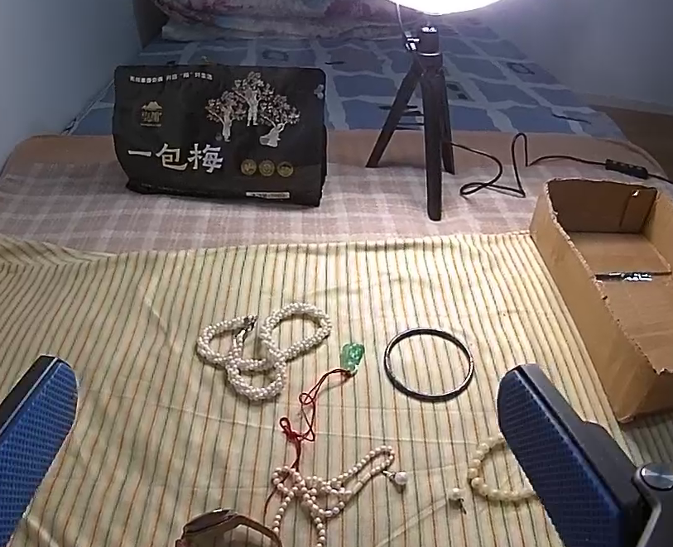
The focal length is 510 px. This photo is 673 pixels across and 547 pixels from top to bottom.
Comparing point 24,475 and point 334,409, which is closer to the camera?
point 24,475

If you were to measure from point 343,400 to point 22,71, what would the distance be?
2.088ft

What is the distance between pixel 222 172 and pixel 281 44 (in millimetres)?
733

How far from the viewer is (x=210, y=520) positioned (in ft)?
0.85

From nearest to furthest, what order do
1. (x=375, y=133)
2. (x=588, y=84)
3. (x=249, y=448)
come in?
(x=249, y=448) < (x=375, y=133) < (x=588, y=84)

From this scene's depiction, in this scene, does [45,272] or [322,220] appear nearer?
[45,272]

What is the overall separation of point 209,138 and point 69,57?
0.46 metres

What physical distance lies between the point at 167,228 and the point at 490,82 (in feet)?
2.62

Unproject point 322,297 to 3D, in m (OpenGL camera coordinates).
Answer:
(-0.012, -0.021, -0.442)

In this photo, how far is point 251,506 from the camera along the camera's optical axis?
0.961 ft

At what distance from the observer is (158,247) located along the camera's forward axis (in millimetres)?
481

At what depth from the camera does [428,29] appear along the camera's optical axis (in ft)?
1.61

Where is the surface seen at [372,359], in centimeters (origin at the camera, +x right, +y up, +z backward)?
(2.8, -6.7, -39.2)

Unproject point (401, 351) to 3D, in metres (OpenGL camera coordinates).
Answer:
(0.052, -0.062, -0.400)

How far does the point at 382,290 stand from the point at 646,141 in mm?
1719

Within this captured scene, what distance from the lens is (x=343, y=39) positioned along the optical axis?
117.9 cm

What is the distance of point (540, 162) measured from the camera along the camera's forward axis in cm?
67.4

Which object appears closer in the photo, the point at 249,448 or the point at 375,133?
the point at 249,448

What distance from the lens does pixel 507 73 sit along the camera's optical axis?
107.1 centimetres

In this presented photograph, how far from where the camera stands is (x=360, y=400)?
0.36 metres

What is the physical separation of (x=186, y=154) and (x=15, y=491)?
495 millimetres

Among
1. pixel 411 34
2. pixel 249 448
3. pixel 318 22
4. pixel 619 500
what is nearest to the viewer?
pixel 619 500

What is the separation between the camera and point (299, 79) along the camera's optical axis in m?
0.49
